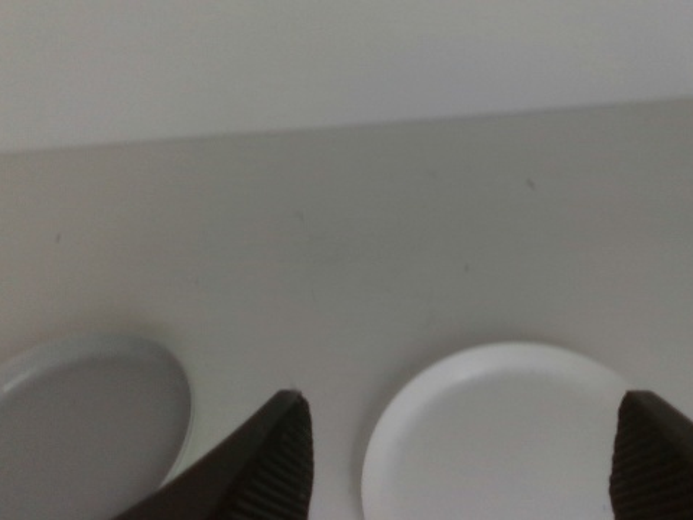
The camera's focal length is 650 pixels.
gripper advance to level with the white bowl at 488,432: 24.5 centimeters
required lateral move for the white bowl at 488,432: right
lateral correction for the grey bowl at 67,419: left
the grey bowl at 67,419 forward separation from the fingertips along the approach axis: 28.1 centimeters
